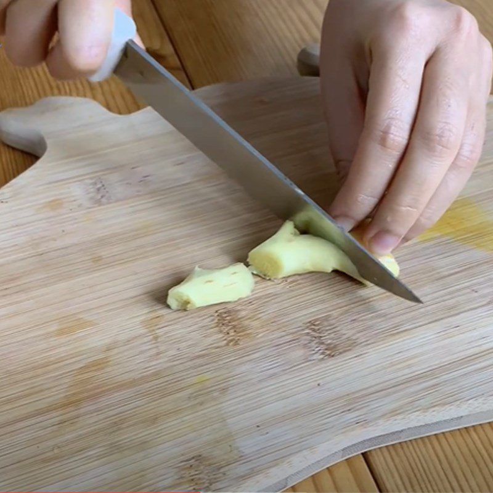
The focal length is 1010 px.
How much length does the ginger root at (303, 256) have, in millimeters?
67 mm.
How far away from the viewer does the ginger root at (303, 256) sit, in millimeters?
457 mm.
